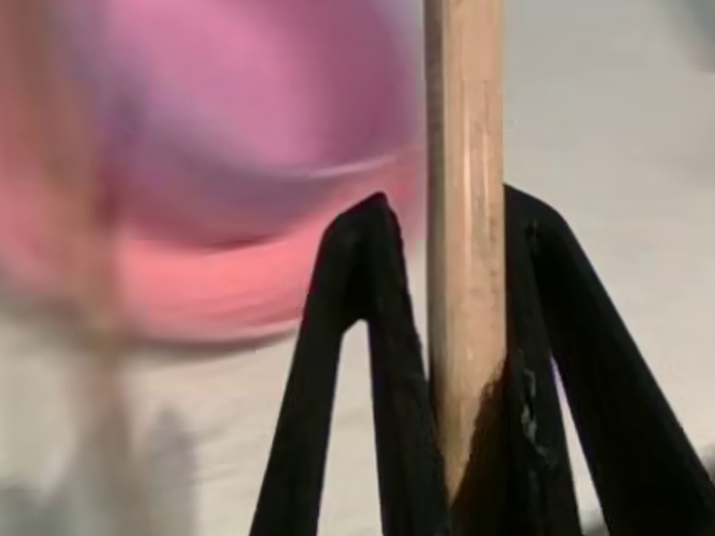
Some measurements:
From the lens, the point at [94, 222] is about 31cm away.
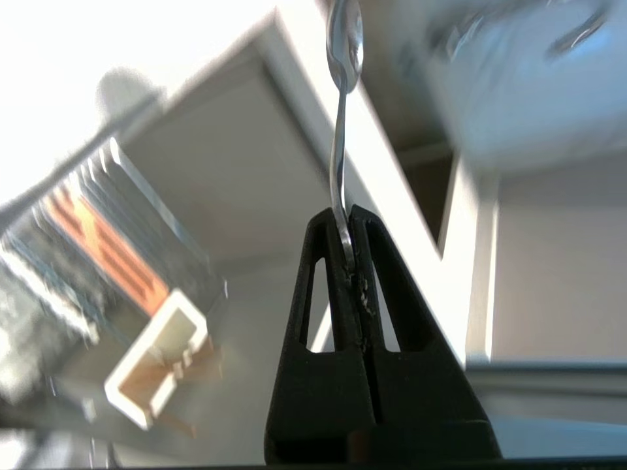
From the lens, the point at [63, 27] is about 28cm away.
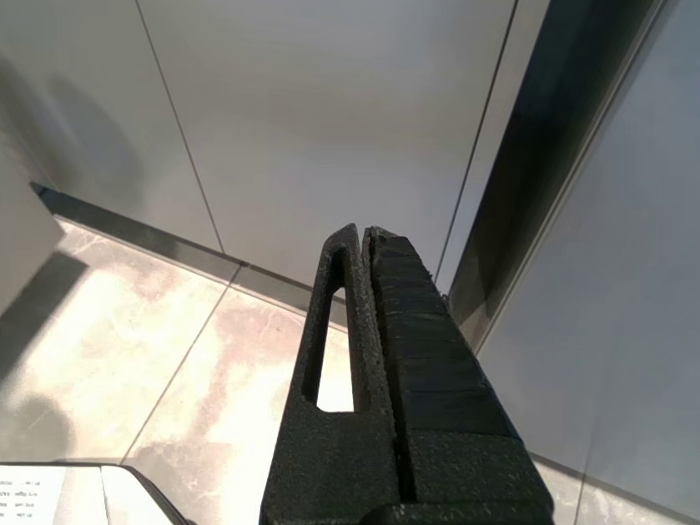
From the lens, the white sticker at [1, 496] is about 50cm away.
